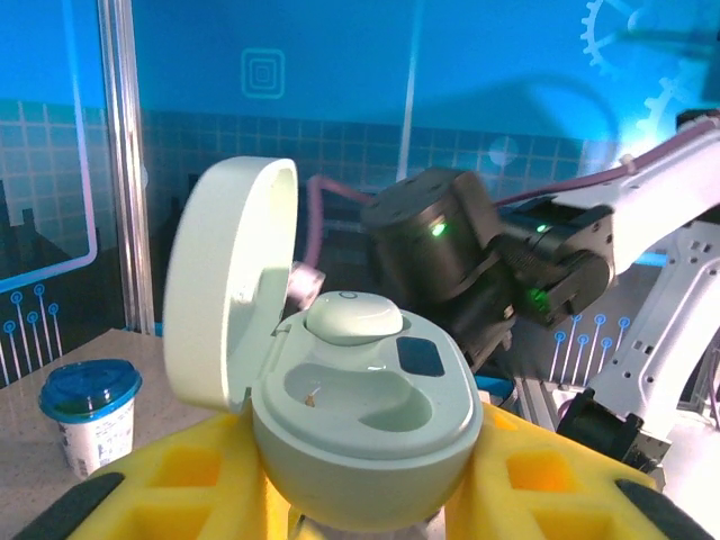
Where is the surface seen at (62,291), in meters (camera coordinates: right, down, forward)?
(-0.490, 0.037, 0.715)

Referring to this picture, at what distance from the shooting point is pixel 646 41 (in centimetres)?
59.4

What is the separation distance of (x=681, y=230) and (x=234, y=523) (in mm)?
472

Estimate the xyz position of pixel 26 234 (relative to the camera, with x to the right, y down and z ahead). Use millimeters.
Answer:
(-493, -51, 641)

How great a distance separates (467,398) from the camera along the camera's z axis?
7.6 centimetres

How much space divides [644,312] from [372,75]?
50.0 centimetres

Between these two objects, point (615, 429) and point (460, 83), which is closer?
point (615, 429)

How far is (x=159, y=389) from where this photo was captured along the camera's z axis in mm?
653

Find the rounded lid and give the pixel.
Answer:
(231, 282)

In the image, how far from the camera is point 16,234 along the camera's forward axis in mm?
626

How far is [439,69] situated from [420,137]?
103 mm

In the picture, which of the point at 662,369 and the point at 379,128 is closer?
the point at 662,369

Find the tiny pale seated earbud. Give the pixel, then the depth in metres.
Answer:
(352,316), 0.091 metres

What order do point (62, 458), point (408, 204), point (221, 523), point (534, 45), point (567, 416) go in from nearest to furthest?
point (221, 523) → point (408, 204) → point (567, 416) → point (62, 458) → point (534, 45)

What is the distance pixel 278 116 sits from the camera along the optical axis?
727 mm

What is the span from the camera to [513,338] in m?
0.743

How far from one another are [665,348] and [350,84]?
553 mm

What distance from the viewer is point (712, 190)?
0.329 m

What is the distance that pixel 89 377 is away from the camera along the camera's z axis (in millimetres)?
482
